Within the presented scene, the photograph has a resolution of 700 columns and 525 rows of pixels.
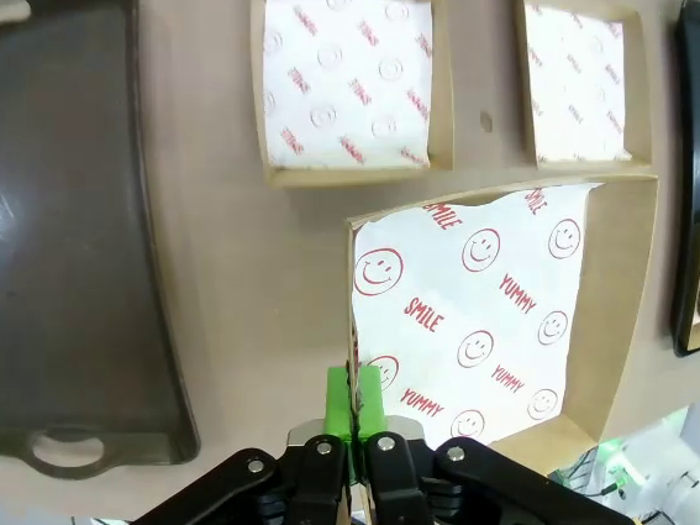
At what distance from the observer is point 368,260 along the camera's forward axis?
130mm

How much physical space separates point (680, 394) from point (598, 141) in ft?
1.195

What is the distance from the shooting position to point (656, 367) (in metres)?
0.424

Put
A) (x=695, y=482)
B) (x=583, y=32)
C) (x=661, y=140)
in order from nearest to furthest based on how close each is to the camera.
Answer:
(x=583, y=32) < (x=661, y=140) < (x=695, y=482)

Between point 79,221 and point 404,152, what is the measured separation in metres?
0.251

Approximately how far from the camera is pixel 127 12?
263mm

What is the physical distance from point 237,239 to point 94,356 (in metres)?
0.160

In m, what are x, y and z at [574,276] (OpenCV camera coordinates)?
(0.091, 0.006, 0.166)

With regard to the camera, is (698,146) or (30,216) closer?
(30,216)

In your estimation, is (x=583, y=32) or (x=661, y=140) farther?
(x=661, y=140)

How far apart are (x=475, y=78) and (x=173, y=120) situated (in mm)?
228

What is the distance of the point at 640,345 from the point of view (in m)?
0.410

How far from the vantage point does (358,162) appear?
0.319 metres

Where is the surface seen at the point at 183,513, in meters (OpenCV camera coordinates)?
(-0.035, 0.052, 0.078)

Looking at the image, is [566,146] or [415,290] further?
[566,146]

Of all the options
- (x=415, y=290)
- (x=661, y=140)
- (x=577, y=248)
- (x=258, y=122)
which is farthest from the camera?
(x=661, y=140)

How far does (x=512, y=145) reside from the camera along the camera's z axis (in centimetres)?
33.3

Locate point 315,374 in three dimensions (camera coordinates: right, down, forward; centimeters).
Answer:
(-2.8, 9.2, 35.7)

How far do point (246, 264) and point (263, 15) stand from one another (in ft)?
0.601

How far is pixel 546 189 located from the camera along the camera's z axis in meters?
0.150

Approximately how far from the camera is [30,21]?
9.84 inches

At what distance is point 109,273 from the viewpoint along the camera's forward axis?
0.309m

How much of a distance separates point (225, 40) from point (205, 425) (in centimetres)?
31.0
